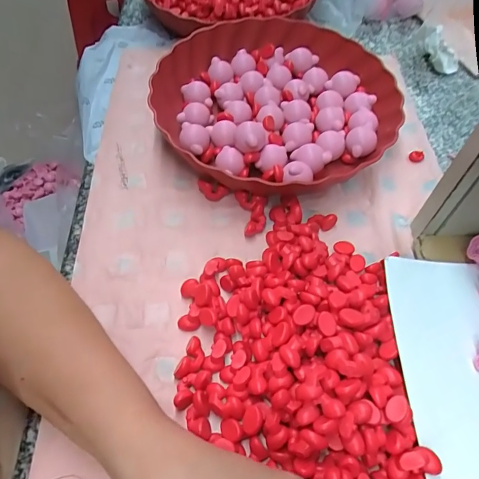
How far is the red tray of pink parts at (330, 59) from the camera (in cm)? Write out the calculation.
Endpoints: (147, 99), (404, 99)
Actual size ≈ 26.3 cm
Size in the image = 404 − 147 = 257 px
Focal length ≈ 400 px
Depth = focal length × actual size / size in the image = 400 × 26.3 / 257 = 40.9 cm
